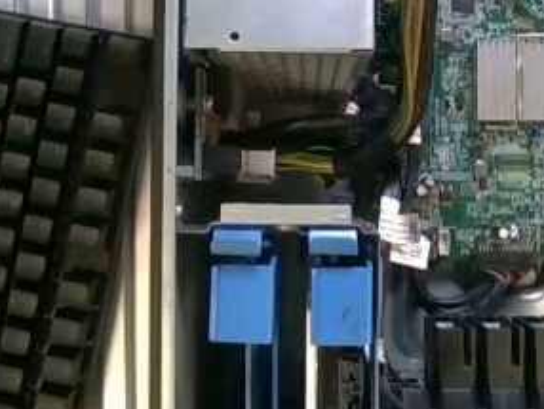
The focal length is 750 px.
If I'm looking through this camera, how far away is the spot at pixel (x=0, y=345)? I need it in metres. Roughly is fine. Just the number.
0.39
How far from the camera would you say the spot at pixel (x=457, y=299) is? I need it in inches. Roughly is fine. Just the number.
15
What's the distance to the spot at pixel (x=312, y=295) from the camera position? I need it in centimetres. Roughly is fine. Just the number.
26
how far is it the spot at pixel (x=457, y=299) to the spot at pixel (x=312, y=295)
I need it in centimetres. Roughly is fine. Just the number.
15
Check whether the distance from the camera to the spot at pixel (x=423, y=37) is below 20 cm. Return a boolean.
False
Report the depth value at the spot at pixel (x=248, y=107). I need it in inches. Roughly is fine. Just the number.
14
